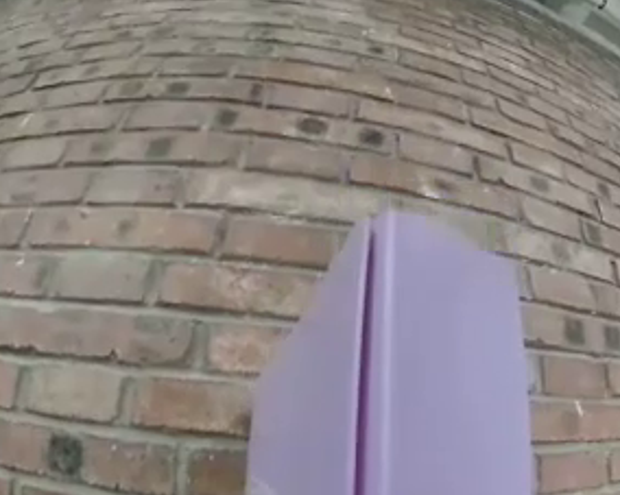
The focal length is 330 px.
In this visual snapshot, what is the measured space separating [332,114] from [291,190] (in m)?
0.152

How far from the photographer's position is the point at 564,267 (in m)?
0.379

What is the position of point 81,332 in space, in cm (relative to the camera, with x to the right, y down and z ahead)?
(-23.2, 7.0, 30.7)

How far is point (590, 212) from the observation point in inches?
17.50

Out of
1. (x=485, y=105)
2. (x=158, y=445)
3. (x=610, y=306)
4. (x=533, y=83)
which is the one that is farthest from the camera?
(x=533, y=83)

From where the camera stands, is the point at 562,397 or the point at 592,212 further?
the point at 592,212

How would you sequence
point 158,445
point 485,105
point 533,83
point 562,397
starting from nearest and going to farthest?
point 158,445 → point 562,397 → point 485,105 → point 533,83

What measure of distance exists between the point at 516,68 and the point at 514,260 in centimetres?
54.2

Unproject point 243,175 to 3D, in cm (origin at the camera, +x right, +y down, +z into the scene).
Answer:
(-7.8, -8.5, 40.9)

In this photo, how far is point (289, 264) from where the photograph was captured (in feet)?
1.149

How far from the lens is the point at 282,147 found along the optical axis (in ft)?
1.431

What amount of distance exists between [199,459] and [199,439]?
0.69 inches

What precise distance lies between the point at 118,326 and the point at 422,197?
0.369m

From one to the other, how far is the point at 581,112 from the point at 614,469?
75.4cm

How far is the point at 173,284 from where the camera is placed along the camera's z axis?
33.5cm

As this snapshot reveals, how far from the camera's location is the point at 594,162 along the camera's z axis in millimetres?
522

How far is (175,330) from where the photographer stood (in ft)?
1.019

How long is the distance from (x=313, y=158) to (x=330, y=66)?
0.216 meters

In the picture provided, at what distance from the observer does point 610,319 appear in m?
0.343

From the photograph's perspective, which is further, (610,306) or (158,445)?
(610,306)

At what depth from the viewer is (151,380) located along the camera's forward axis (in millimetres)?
285

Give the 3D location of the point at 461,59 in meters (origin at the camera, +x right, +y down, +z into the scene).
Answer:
(0.278, -0.396, 0.618)
